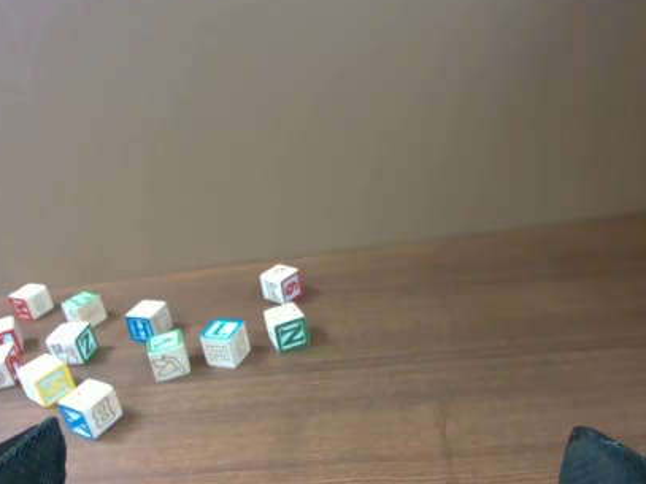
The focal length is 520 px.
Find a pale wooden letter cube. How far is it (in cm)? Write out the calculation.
Position in the image: (165, 348)
Edge pixels: (161, 333), (174, 377)
Size in pixels = √((174 − 161)² + (377 − 333)²) = 46 px
Actual size ≈ 4.0 cm
Depth = focal length × actual size ÷ size in pixels = 520 × 4.0 ÷ 46 = 45.2 cm
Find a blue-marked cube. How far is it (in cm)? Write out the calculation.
Position in the image: (226, 335)
Edge pixels: (220, 319), (229, 366)
Size in pixels = √((229 − 220)² + (366 − 319)²) = 48 px
Actual size ≈ 4.1 cm
Depth = focal length × actual size ÷ size in pixels = 520 × 4.1 ÷ 48 = 44.4 cm
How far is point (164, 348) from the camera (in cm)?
43.9
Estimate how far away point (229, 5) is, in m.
0.525
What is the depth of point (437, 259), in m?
0.580
